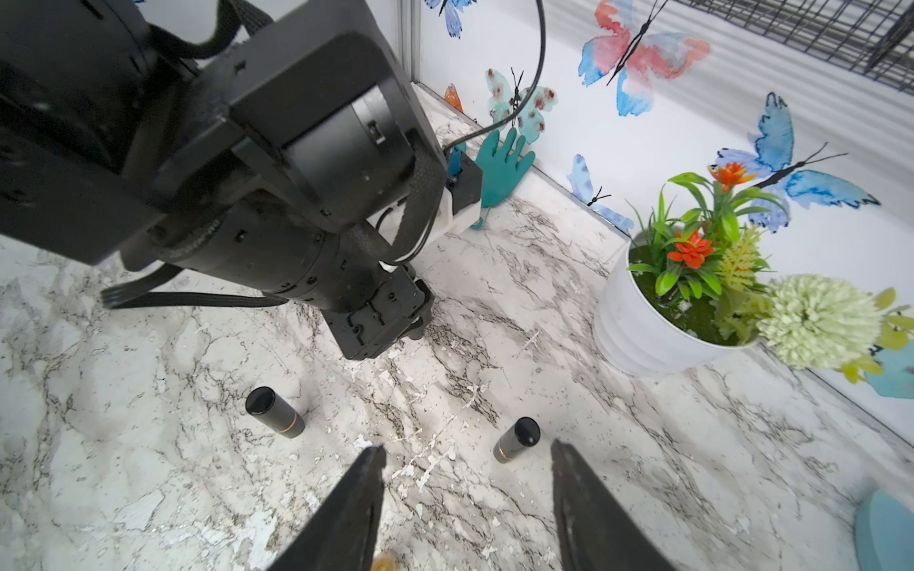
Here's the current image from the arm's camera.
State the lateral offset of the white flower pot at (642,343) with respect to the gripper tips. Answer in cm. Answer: 16.7 right
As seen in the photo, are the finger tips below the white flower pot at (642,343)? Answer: yes
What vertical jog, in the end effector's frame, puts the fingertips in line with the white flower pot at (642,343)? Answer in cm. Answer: 9.0 down
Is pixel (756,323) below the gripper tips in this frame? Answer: no
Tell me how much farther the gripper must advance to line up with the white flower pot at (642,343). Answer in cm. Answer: 18.0
